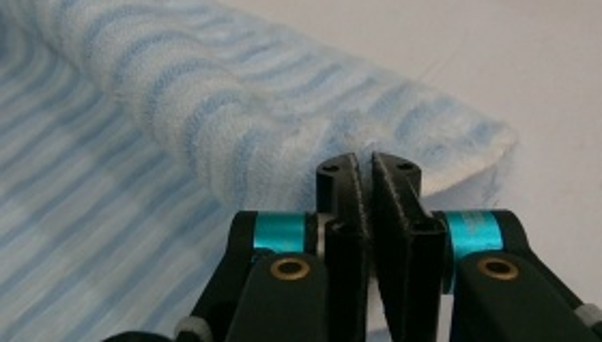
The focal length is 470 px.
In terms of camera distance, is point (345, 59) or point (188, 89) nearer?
point (188, 89)

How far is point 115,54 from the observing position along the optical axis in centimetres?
17.9

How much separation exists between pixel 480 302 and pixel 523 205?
12.1cm

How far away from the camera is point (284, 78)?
0.624 feet

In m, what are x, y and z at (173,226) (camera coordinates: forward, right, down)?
(0.178, -0.048, 0.021)

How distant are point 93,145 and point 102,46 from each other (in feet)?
0.16

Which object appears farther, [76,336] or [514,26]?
[514,26]

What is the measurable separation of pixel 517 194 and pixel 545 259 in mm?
26

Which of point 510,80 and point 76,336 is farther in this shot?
point 510,80

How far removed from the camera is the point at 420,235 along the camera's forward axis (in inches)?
2.88

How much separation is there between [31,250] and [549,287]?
0.590ft

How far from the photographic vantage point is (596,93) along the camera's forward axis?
0.636ft

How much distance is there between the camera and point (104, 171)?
19.9cm

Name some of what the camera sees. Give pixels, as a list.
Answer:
- towel (216, 115)

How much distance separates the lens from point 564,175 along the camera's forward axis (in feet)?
0.56

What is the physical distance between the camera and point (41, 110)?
0.23m

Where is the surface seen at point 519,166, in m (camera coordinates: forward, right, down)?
(0.176, 0.084, -0.002)

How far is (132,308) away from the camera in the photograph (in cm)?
15.9
